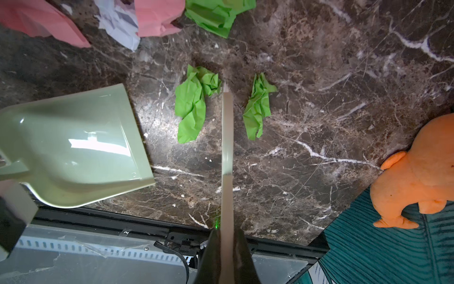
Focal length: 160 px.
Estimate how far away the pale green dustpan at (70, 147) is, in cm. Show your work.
Actual size ≈ 12.9 cm
Edges: (60, 96), (82, 205)
Apparent size = √((82 - 60)² + (205 - 96)²) = 111 px
Distance = focal length · actual size / apparent size = 160 · 12.9 / 111 = 18.6 cm
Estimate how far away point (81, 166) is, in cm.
21.6
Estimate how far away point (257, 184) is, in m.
0.278
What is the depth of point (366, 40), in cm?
18.5
